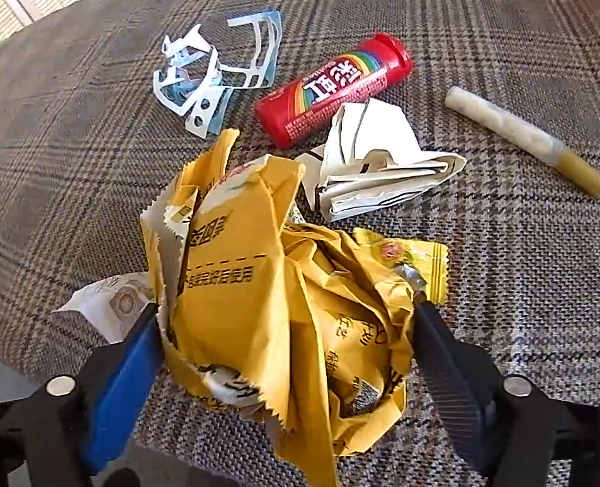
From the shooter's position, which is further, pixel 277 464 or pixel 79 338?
pixel 79 338

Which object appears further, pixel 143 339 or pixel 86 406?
pixel 143 339

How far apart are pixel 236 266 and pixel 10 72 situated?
2.017ft

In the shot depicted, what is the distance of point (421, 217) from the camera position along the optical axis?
175 mm

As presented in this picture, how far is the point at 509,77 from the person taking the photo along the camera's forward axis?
19.9cm

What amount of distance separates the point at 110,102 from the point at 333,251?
0.274 meters

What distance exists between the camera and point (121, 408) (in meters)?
0.078

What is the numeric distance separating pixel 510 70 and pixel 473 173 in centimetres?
9.1

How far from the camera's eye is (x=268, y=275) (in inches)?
3.67

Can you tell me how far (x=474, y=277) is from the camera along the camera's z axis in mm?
157

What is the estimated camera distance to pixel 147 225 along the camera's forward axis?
0.491 feet

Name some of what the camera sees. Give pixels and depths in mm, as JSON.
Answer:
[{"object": "red tube", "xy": [334, 88], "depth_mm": 192}, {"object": "crumpled yellow bag", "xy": [287, 319], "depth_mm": 91}, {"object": "pale stick", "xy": [526, 140], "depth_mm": 170}, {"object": "checked worktop", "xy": [35, 187], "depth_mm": 266}]

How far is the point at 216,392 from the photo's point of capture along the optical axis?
3.80 inches

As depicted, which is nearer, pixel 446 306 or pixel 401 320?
pixel 401 320

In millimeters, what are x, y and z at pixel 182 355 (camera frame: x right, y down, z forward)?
(-33, 32, 103)

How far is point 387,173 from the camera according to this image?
14.8cm

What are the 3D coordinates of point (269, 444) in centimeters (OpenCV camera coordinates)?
(-1.2, 8.4, 14.5)

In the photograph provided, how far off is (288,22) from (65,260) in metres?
0.247
